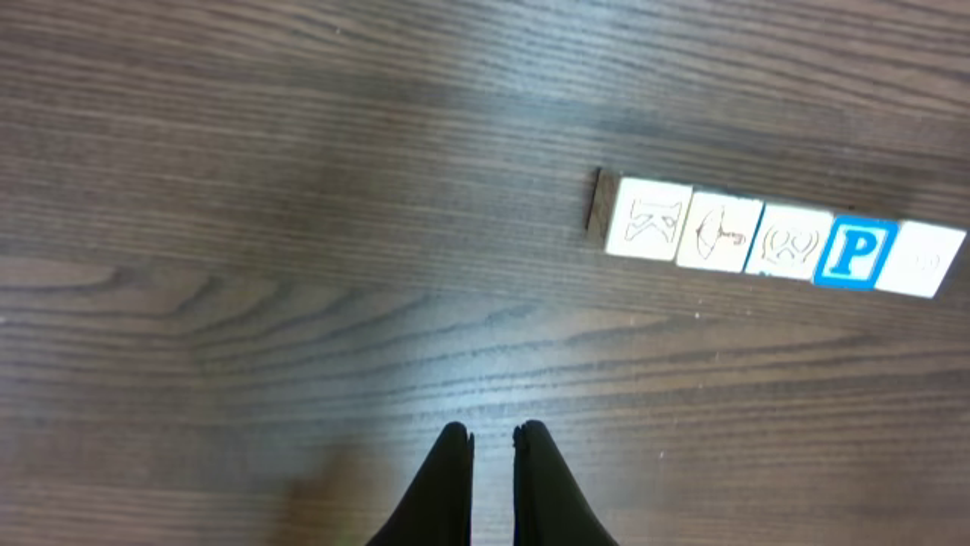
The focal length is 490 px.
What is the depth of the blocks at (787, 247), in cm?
19.2
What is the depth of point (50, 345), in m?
0.22
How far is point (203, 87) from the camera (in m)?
0.19
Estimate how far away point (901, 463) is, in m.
0.28
